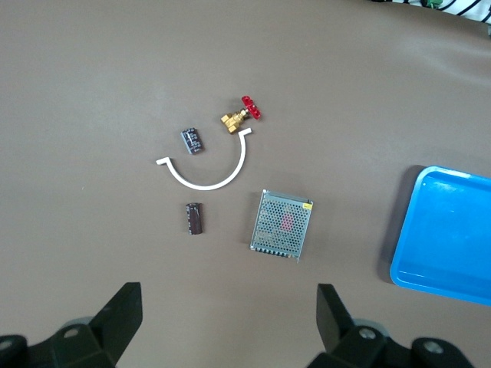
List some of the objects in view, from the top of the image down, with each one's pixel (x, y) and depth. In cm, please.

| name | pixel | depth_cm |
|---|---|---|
| brass valve | [232, 121] | 58.3 |
| white curved plastic handle | [166, 160] | 58.8 |
| cylindrical capacitor | [193, 210] | 60.3 |
| blue plastic tray | [443, 248] | 64.9 |

